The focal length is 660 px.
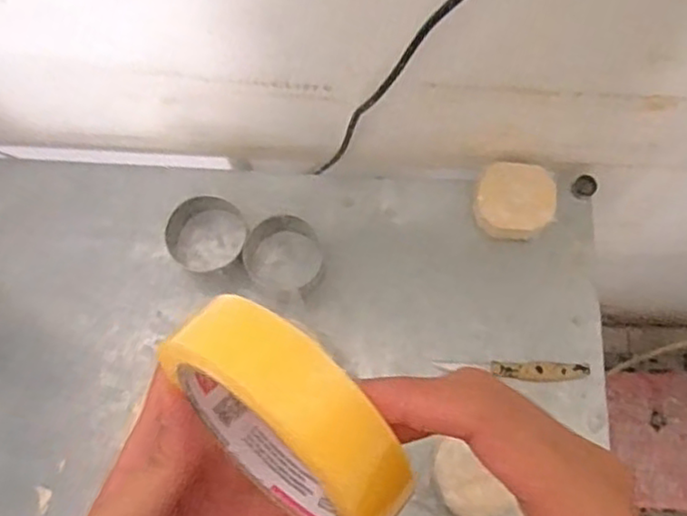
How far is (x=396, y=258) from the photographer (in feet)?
2.40

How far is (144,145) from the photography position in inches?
30.13

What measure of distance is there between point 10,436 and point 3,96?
0.35 meters

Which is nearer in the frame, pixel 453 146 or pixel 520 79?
pixel 520 79

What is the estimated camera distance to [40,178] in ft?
2.43

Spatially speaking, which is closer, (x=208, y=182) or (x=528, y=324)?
(x=528, y=324)

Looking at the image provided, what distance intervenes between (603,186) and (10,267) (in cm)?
67.1

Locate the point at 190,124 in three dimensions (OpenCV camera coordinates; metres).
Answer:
(-0.163, -0.141, 0.713)

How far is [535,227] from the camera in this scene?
0.69 metres

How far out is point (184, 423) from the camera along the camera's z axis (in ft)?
0.83

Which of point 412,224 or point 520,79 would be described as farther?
point 412,224

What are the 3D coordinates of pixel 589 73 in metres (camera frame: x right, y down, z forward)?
(0.216, -0.163, 0.569)

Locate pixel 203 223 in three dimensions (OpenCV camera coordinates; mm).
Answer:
(-154, -39, 739)

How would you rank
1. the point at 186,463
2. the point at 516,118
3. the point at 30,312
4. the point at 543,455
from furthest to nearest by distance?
the point at 30,312, the point at 516,118, the point at 186,463, the point at 543,455

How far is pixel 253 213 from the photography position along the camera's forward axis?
73.7cm

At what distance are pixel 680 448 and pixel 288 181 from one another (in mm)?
874

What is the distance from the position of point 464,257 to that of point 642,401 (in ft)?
2.15

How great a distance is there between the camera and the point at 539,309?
0.69 m

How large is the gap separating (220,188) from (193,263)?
9.1cm

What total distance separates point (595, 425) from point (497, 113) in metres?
0.32

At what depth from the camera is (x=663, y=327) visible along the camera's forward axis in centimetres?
136.1

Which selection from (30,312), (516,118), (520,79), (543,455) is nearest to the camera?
(543,455)

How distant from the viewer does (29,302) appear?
0.72 m
